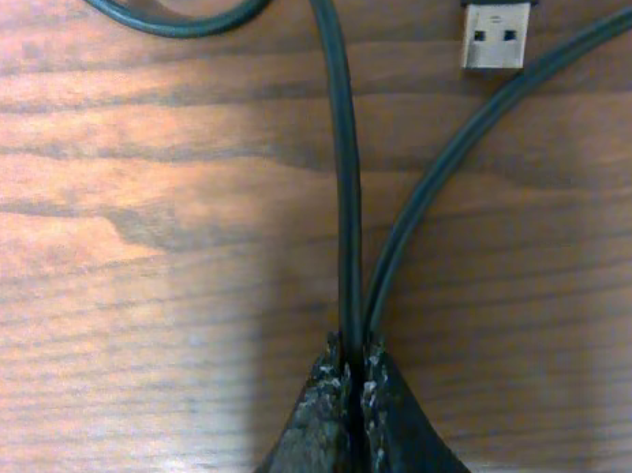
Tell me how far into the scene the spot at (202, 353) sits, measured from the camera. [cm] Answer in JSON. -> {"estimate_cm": 11.0}
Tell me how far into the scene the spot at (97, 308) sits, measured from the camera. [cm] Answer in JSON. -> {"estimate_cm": 11.7}
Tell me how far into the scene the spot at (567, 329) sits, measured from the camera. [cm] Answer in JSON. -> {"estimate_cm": 9.3}
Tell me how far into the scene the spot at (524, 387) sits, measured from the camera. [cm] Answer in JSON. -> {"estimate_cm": 9.4}
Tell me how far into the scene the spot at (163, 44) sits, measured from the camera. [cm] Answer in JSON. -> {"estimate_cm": 11.7}
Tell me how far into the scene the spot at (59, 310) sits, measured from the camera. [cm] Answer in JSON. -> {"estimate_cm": 11.9}
